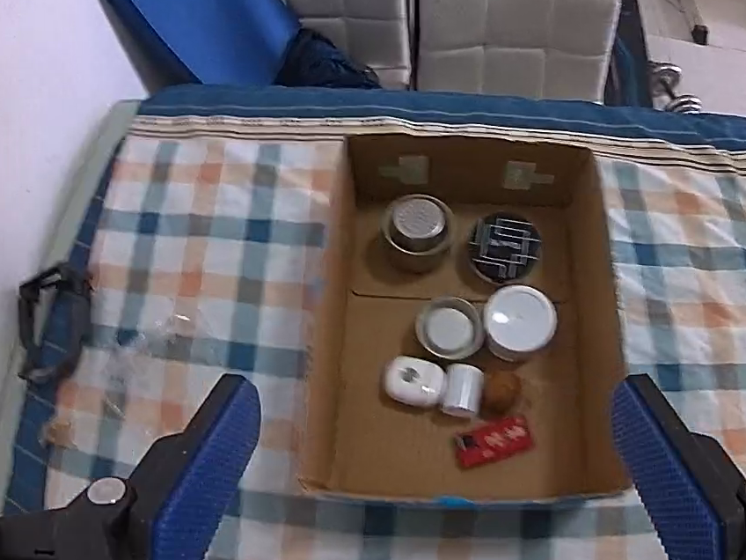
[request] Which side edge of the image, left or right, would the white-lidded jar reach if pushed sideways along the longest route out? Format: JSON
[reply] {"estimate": "left"}
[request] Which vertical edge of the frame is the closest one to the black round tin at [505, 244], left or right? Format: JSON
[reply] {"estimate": "right"}
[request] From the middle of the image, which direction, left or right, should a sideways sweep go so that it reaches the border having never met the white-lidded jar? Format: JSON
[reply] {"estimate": "left"}
